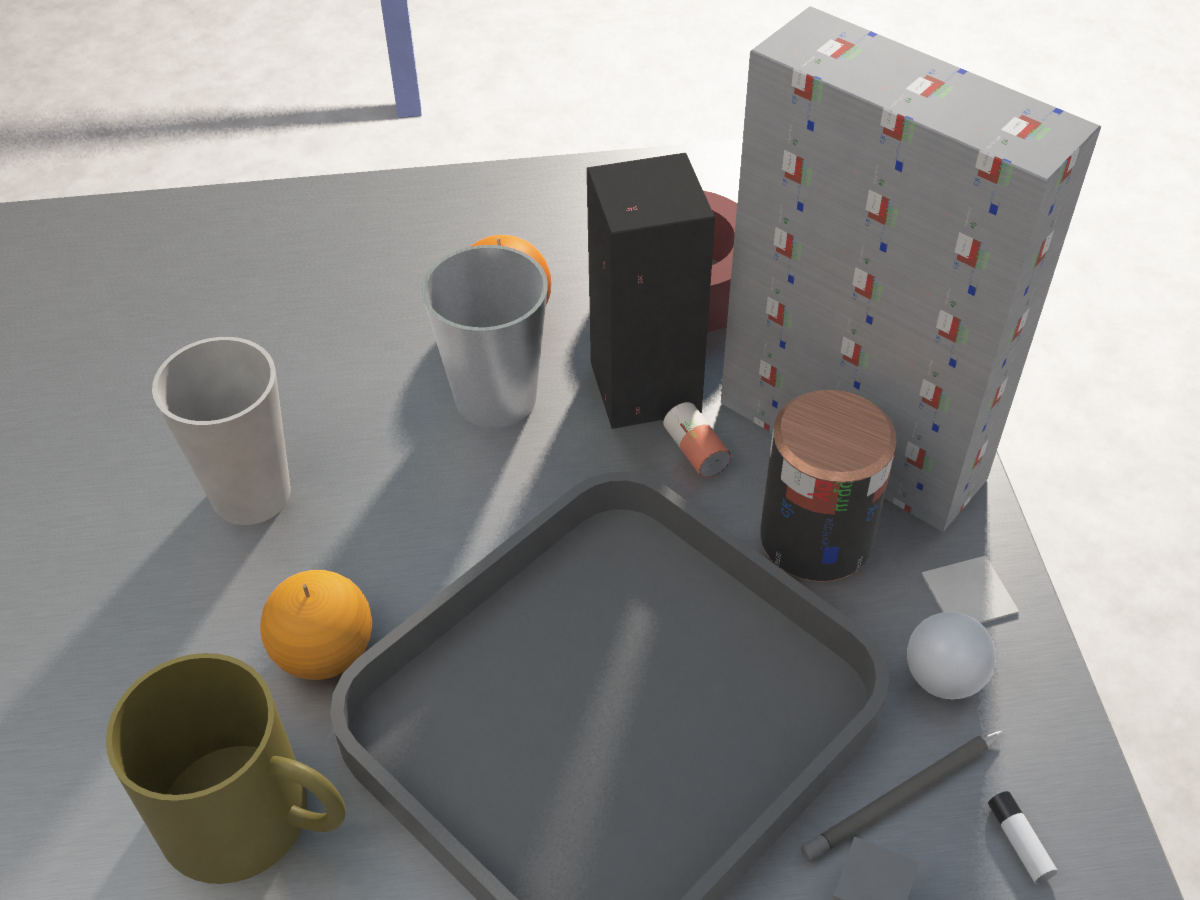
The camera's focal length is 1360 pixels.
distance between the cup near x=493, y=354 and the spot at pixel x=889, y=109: 310 millimetres.
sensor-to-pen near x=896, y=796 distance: 775 millimetres.
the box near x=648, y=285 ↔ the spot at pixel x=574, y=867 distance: 360 millimetres.
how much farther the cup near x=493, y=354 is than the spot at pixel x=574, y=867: 148 millimetres.
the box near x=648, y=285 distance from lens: 873 millimetres.
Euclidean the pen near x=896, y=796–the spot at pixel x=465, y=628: 280 millimetres.
